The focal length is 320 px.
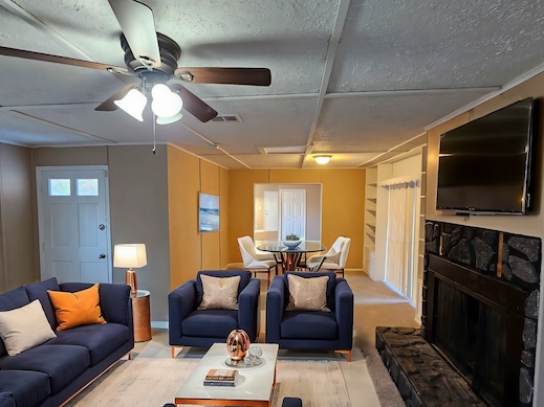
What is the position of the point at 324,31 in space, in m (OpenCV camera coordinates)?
(0.24, -0.79, 1.53)

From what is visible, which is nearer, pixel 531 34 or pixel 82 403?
pixel 531 34

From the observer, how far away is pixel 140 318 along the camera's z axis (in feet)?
12.1

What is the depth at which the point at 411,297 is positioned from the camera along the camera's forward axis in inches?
205

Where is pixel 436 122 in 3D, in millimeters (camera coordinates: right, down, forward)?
(1601, -780, 3202)

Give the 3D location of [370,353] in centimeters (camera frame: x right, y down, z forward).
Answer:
(106, 162, 340)

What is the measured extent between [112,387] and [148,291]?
1.49 m

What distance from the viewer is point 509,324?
2.07 meters

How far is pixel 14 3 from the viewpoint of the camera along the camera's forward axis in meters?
1.32

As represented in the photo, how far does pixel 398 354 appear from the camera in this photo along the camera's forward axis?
2.90 metres

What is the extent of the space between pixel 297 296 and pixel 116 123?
2631 mm

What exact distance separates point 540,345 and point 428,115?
1.96 m

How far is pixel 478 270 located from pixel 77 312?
11.6 ft

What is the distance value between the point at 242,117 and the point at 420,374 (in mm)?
2656

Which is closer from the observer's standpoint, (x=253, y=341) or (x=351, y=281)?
(x=253, y=341)

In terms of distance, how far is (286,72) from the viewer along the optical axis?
198 cm

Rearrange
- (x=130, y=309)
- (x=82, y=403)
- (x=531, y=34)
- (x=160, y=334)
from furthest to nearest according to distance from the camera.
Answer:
(x=160, y=334), (x=130, y=309), (x=82, y=403), (x=531, y=34)

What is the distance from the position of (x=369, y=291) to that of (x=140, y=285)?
3.92m

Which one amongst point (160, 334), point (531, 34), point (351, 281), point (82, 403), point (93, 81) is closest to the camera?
point (531, 34)

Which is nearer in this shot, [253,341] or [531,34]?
[531,34]

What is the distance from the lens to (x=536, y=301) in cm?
186

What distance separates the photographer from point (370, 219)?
7334mm

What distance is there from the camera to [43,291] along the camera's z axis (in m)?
3.04
